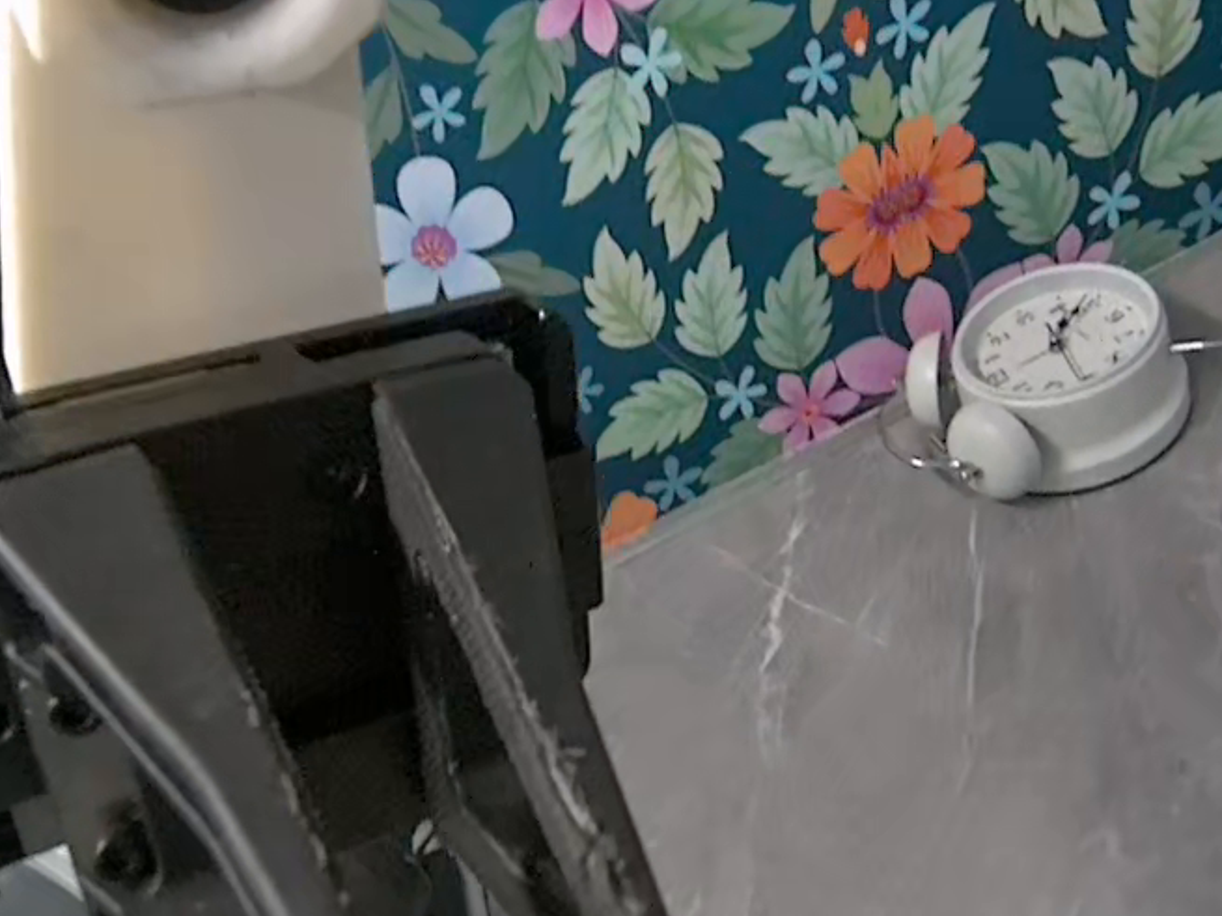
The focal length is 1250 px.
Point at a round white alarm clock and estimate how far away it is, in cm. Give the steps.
Pixel: (1073, 379)
Edge pixels: (1008, 282), (1086, 488)
Span in the image = √((1086 - 1008)² + (488 - 282)²) = 220 px
Actual span ≈ 11.6 cm
Depth = focal length · actual span / span in the image = 1250 · 11.6 / 220 = 65.9 cm
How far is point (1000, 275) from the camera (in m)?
0.781
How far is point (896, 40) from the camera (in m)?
0.688
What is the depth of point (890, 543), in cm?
65.6
